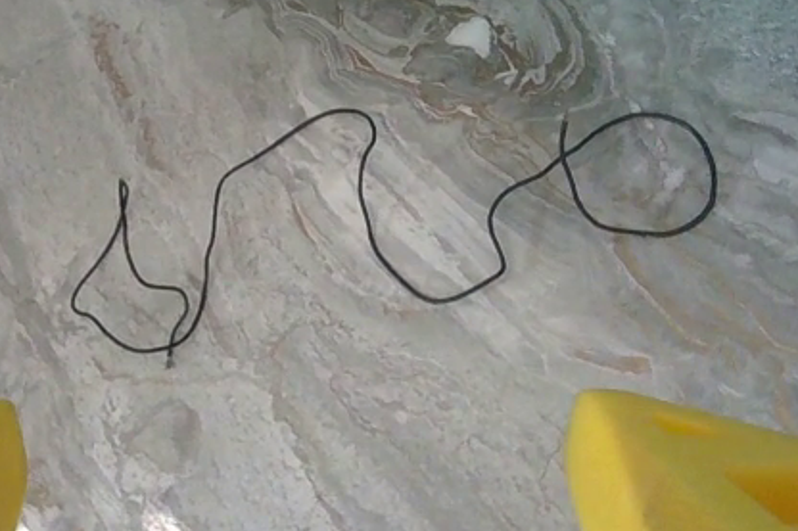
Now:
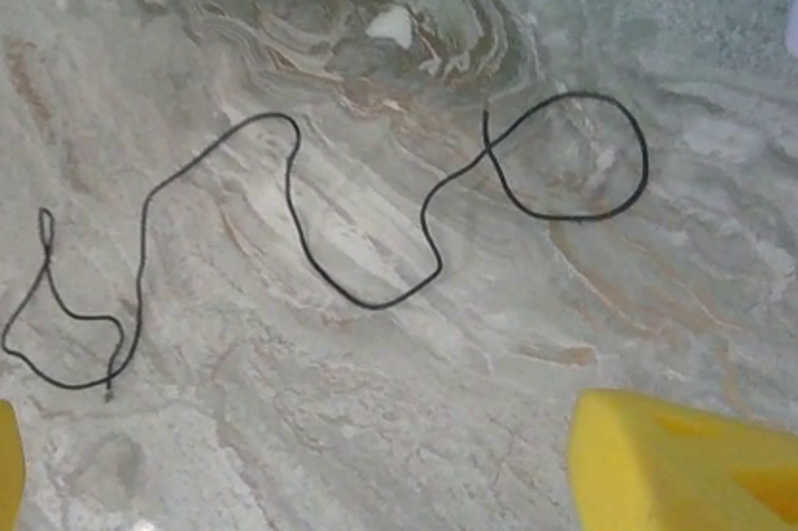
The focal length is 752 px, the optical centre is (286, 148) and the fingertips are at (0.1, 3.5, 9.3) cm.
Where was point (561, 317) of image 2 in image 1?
[618, 325]
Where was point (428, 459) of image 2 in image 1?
[478, 449]
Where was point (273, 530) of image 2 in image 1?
[321, 503]
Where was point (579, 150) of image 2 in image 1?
[648, 168]
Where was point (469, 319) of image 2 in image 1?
[528, 320]
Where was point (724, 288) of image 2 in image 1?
[784, 312]
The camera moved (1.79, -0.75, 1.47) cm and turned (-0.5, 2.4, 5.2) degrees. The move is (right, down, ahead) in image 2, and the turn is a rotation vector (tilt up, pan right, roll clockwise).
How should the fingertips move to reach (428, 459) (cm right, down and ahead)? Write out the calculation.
Match in image 1: (478, 449)
Lens distortion: small
With the camera's turn undone = (478, 449) rotated by (0.5, -2.4, -5.2) degrees = (470, 421)
Parallax in x = 470 − 428 = 42 px
Pixels from centre = 470 − 286 = 184 px
Depth = (focal length × move right − pixels from centre × move ahead) / parallax = (752 × 1.79 − 184 × 1.47) / 42 = (1346.08 − 270.48) / 42 = 1075.6 / 42 = 25.6 cm
Right of the camera = (x − centre x) × depth / focal length = (428 − 286) × 25.6 / 752 = 4.8 cm
Down from the camera = (y − centre y) × depth / focal length = (459 − 148) × 25.6 / 752 = 10.6 cm
Offset = (right, down, depth) − fingertips = (4.8, 10.6, 25.6) − (0.1, 3.5, 9.3) = (4.7, 7.1, 16.3) cm
Between the fingers? no
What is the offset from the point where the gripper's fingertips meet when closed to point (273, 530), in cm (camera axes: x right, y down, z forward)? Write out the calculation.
Match in image 1: (321, 503)
Lens distortion: small
With the camera's turn undone = (321, 503) rotated by (0.5, -2.4, -5.2) degrees = (321, 491)
Parallax in x = 321 − 273 = 48 px
Pixels from centre = 321 − 286 = 35 px
Depth = (focal length × move right − pixels from centre × move ahead) / parallax = (752 × 1.79 − 35 × 1.47) / 48 = (1346.08 − 51.45) / 48 = 1294.63 / 48 = 27.0 cm
Right of the camera = (x − centre x) × depth / focal length = (273 − 286) × 27.0 / 752 = -0.5 cm
Down from the camera = (y − centre y) × depth / focal length = (530 − 148) × 27.0 / 752 = 13.7 cm
Offset = (right, down, depth) − fingertips = (-0.5, 13.7, 27.0) − (0.1, 3.5, 9.3) = (-0.6, 10.2, 17.7) cm
Between the fingers? no
